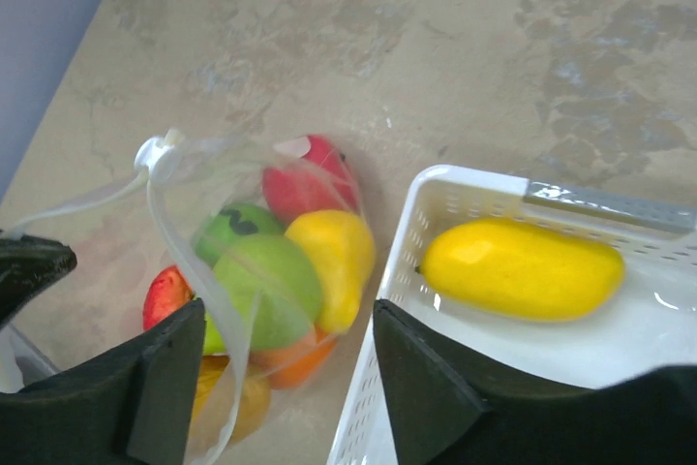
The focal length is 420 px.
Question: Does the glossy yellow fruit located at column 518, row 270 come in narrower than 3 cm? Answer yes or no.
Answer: no

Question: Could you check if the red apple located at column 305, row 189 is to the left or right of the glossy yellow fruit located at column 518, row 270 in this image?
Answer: left

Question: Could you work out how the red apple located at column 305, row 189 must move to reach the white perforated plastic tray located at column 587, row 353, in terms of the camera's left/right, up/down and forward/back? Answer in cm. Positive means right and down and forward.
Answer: (+19.2, +11.5, -2.5)

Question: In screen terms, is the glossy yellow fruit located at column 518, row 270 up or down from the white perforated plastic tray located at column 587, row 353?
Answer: up

